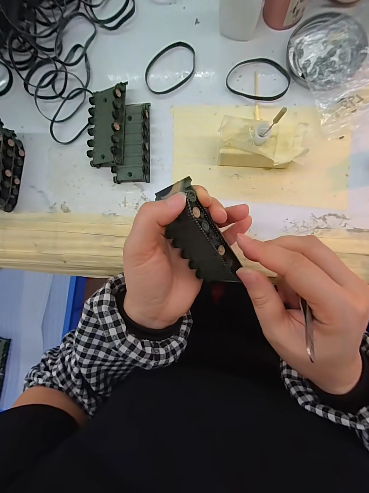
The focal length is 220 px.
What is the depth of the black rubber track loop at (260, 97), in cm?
25.3
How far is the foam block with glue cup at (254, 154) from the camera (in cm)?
23.2
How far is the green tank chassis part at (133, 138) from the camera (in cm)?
26.5
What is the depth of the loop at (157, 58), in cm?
26.7
